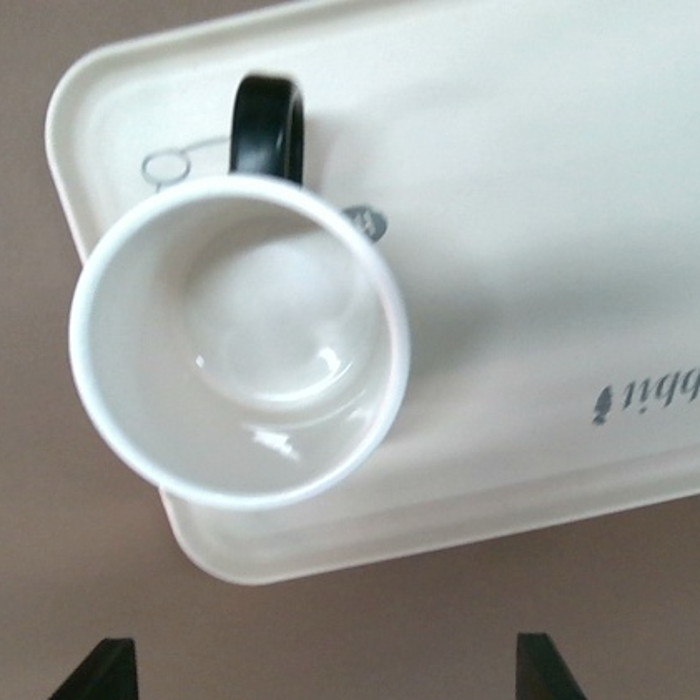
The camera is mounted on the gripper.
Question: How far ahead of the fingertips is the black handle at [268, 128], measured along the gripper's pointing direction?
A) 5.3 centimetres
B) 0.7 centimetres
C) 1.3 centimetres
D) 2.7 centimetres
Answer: D

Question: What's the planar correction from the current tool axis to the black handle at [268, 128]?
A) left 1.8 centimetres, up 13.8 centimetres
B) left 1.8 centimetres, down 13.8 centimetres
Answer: A

